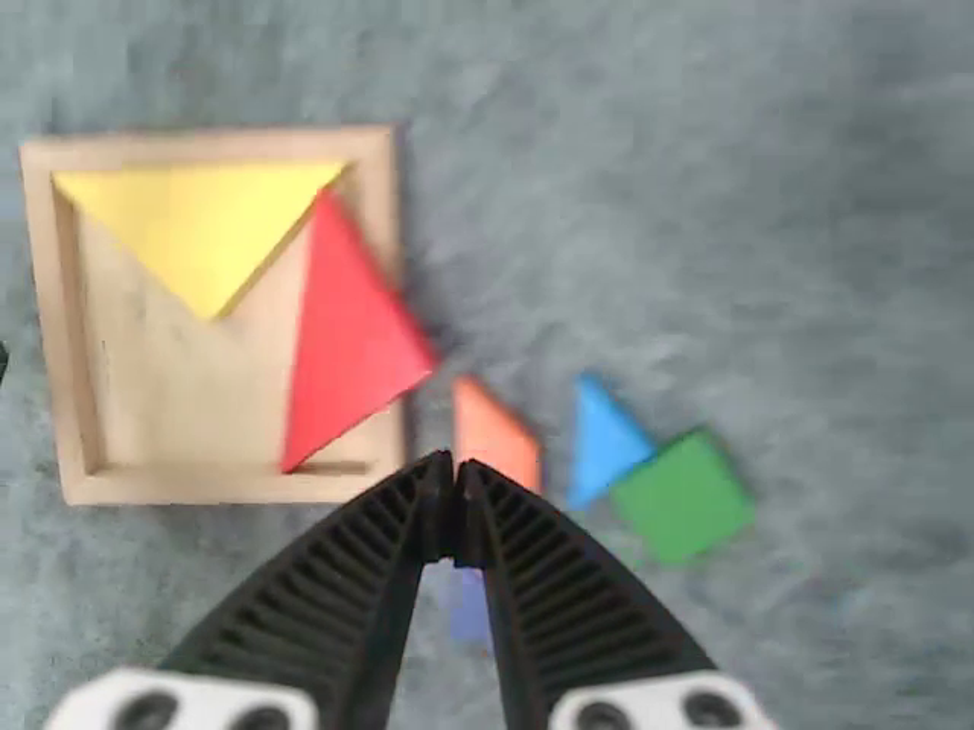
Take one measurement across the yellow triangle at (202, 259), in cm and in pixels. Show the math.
True size ≈ 5.0 cm
Edges: (199, 163), (204, 321)
Size in the image = √((204 - 199)² + (321 - 163)²) = 158 px
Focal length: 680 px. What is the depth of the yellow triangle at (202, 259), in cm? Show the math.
Depth = focal length × true size / size in the image = 680 × 5.0 / 158 = 21.5 cm
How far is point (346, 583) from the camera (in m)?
0.092
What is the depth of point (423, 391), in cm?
23.1
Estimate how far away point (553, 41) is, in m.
0.206
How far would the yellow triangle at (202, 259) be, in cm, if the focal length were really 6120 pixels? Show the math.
Depth = focal length × true size / size in the image = 6120 × 5.0 / 158 = 193.7 cm
